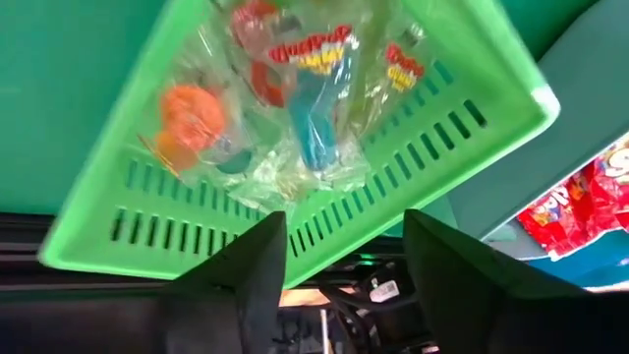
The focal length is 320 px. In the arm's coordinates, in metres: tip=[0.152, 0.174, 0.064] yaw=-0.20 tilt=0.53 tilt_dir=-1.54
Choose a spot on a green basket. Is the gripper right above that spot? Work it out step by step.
Green basket: pixel (296, 147)
Where the gripper would land: (328, 158)
Gap right in the image ≈ -0.013 m
Gap up in the image ≈ 0.002 m
Image right, in the arm's axes = (cos(yaw), sin(yaw)) = (cos(-0.20), sin(-0.20)) = (0.980, -0.199)
Image up, in the arm's axes = (-sin(yaw), cos(yaw)) = (0.199, 0.980)
Move = gap right × image right + gap up × image up = -0.013 × (0.980, -0.199) + 0.002 × (0.199, 0.980) = (-0.012, 0.005) m
New position = tip + move = (0.152, 0.174) + (-0.012, 0.005) = (0.140, 0.179) m
Distance to move = √((-0.012)² + 0.005²) = 0.013 m
Lined up (within 0.02 m)? 0.013 < 0.02, so yes
